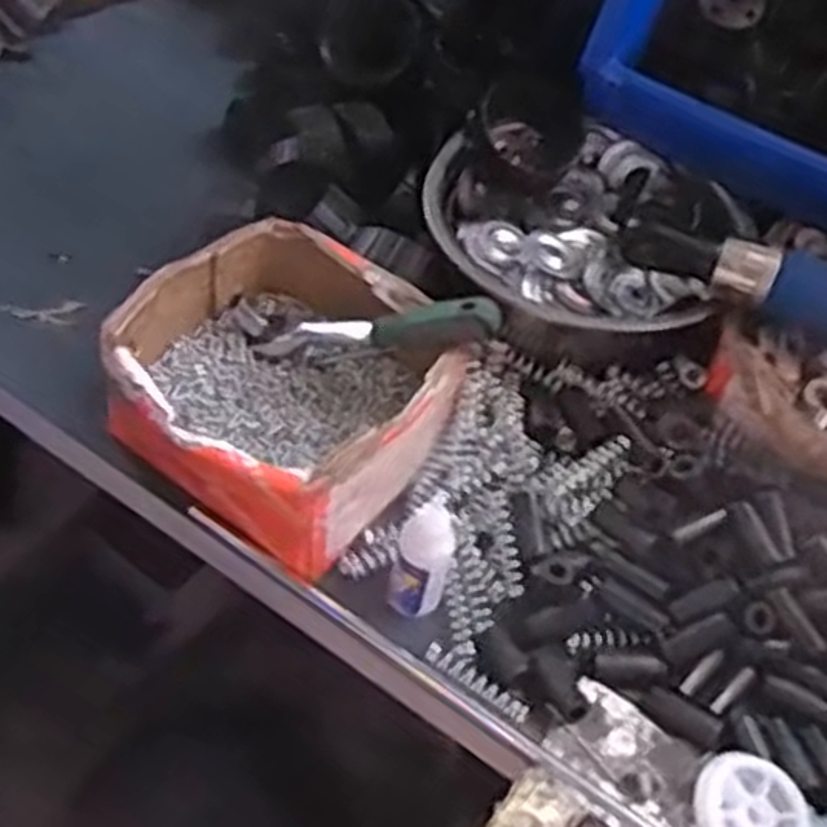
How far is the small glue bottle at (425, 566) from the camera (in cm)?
51.7
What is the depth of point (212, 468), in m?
0.54
